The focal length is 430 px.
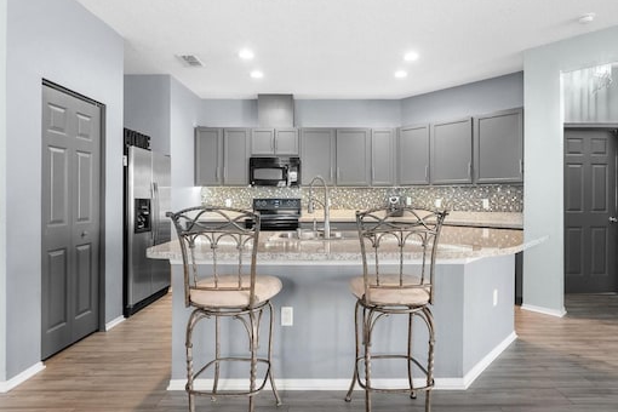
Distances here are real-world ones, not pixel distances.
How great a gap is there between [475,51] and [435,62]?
473mm

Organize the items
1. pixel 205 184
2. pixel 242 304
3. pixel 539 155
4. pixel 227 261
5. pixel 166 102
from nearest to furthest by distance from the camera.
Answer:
1. pixel 242 304
2. pixel 227 261
3. pixel 539 155
4. pixel 166 102
5. pixel 205 184

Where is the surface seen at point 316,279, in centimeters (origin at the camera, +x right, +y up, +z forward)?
(5, -45, 266)

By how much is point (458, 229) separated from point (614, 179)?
2771mm

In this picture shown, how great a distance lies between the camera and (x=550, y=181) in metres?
4.11

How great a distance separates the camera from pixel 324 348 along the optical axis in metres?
2.67

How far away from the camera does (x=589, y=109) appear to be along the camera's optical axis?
4.70 metres

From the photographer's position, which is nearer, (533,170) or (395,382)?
(395,382)

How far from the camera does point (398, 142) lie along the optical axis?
6042mm

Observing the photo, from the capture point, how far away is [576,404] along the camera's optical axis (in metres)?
2.37

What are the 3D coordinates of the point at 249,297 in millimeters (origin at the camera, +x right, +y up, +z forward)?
(-277, -426, 2060)

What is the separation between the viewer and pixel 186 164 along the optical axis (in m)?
5.85

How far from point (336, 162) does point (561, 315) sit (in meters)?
3.35

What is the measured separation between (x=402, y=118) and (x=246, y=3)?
3550 mm

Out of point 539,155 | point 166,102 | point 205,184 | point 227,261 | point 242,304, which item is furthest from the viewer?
point 205,184

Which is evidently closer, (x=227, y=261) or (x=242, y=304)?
(x=242, y=304)

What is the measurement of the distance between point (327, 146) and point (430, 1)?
10.1 feet

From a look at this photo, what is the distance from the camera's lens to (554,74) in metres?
4.05

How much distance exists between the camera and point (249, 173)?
610cm

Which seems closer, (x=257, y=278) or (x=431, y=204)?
(x=257, y=278)

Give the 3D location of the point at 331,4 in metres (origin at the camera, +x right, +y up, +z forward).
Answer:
(0.18, 1.56, 3.28)

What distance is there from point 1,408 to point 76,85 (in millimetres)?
2215

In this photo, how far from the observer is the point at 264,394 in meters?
2.62
